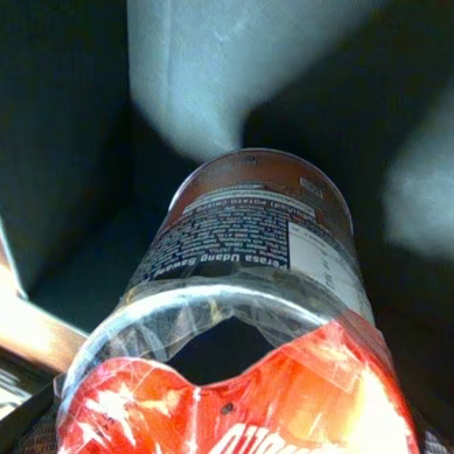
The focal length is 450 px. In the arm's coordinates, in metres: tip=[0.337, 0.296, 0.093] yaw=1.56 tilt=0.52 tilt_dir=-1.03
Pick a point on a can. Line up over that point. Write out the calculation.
Can: at (297, 424)
Spot straight below the gripper: (346, 179)
Offset right in the picture ≈ 0.017 m (as if seen from straight overhead; perspective puts the point's pixel left of the landing spot)
Offset up in the picture ≈ 0.019 m (as if seen from straight overhead; perspective puts the point's pixel below the landing spot)
Picture right, in the arm's axes = (cos(yaw), sin(yaw)) = (cos(1.56), sin(1.56)) = (0.011, 1.000)
Picture up, in the arm's axes = (-sin(yaw), cos(yaw)) = (-1.000, 0.011)
Move = offset right · picture right + offset up · picture up = 0.017 · (0.011, 1.000) + 0.019 · (-1.000, 0.011) = (-0.019, 0.017) m
Target = tip + move = (0.337, 0.296) + (-0.019, 0.017) = (0.318, 0.313) m
Distance to move = √((-0.019)² + 0.017²) = 0.025 m
Lined up before moving (within 0.02 m)? 0.025 ≥ 0.02, so no
